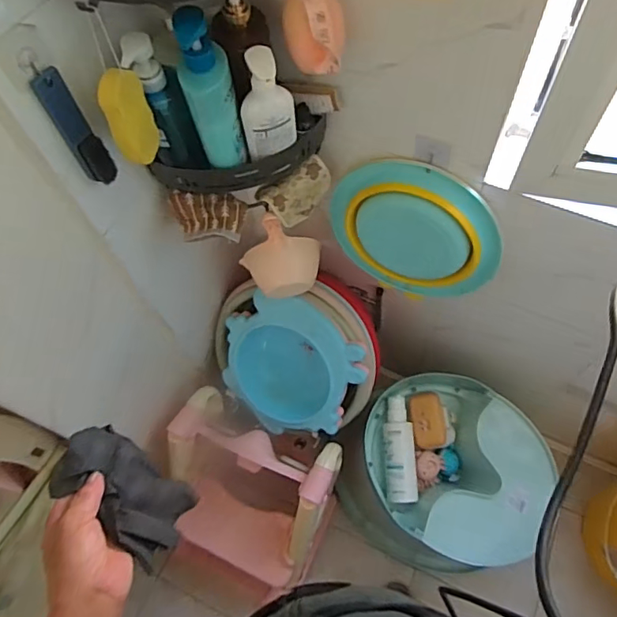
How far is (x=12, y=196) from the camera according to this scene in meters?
0.630

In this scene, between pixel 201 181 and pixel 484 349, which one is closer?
pixel 201 181

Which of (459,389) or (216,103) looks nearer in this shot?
(216,103)

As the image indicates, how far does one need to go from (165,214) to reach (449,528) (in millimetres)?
886

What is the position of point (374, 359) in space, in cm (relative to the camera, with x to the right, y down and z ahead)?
(14.4, 11.0, 112.1)

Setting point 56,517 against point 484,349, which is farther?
point 484,349

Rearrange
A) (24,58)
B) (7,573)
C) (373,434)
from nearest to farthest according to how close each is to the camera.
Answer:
(24,58), (7,573), (373,434)

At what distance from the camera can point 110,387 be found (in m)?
0.986

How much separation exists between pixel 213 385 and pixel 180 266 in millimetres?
381

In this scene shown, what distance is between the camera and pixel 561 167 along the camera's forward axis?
65.6cm

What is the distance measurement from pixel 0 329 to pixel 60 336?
9.6cm

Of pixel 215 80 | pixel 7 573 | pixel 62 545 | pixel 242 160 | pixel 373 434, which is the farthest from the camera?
pixel 373 434

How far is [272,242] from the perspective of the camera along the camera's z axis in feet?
3.163

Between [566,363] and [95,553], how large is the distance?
3.189 ft

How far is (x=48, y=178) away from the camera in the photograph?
657 millimetres

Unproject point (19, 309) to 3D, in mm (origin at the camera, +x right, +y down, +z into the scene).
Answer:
(-380, 0, 704)

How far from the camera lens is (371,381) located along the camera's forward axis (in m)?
1.144

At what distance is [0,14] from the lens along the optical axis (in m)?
0.500

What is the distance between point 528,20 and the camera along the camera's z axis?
1.728 feet

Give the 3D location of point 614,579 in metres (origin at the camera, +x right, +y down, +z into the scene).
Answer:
(0.732, 0.647, 1.247)

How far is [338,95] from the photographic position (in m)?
0.740

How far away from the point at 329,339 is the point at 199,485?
20.85 inches

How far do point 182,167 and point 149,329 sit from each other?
0.366 m
